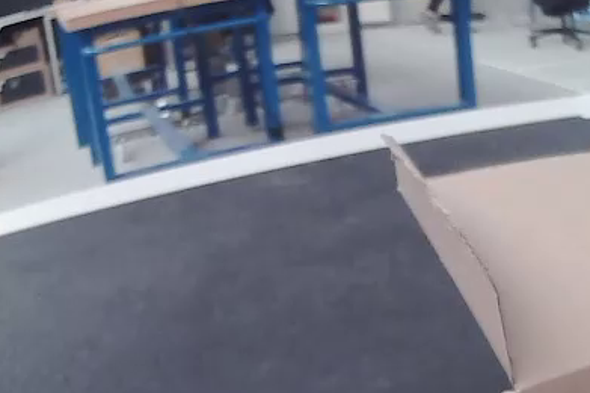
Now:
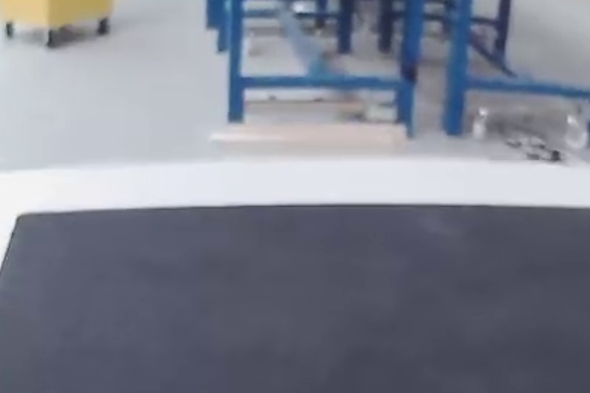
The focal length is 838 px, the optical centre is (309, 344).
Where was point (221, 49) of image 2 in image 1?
[95, 159]
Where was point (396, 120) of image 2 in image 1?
hidden
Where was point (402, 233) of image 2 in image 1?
[253, 192]
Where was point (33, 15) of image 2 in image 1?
out of view
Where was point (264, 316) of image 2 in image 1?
[131, 272]
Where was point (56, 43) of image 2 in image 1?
out of view
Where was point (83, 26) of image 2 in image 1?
out of view
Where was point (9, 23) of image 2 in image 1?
out of view
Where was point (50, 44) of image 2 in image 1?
out of view
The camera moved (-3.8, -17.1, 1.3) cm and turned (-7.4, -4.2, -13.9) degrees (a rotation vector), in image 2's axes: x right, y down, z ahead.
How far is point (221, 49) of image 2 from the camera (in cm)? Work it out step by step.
Match in image 1: (95, 159)
Lens distortion: too large to triangulate
Estimated depth ~ 410.7 cm
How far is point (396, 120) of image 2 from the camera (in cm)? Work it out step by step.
Match in image 1: hidden, so can't triangulate
Estimated depth ~ 325.5 cm
